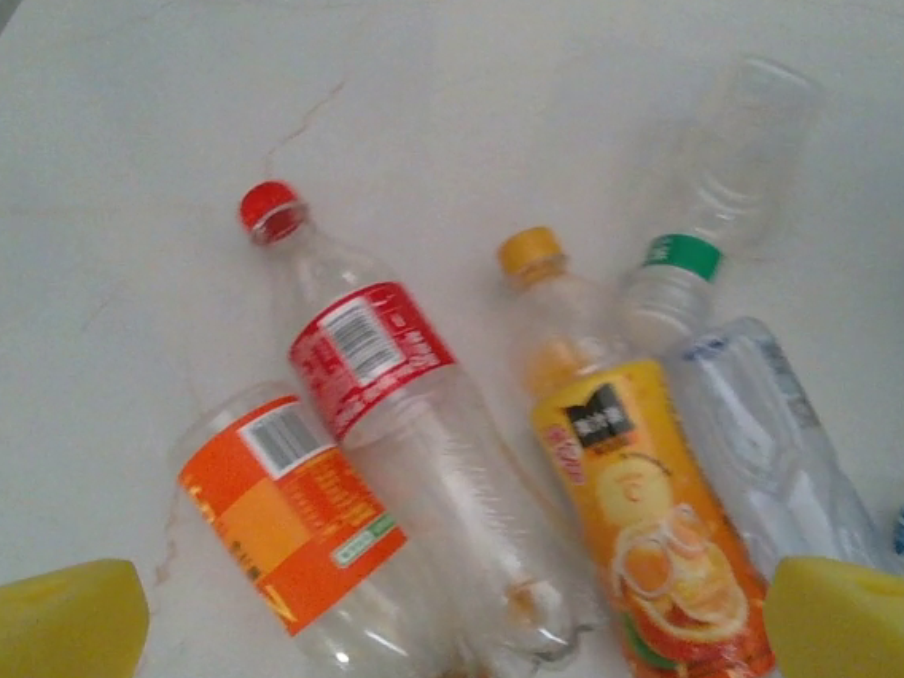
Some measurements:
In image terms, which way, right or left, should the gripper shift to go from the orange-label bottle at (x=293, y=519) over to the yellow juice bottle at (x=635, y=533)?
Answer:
right
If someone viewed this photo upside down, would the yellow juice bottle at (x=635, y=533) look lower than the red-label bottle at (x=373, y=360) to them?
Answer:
no
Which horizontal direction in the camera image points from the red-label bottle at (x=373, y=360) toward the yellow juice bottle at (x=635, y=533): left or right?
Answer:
right
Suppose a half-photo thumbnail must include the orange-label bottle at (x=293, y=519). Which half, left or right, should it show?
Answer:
left
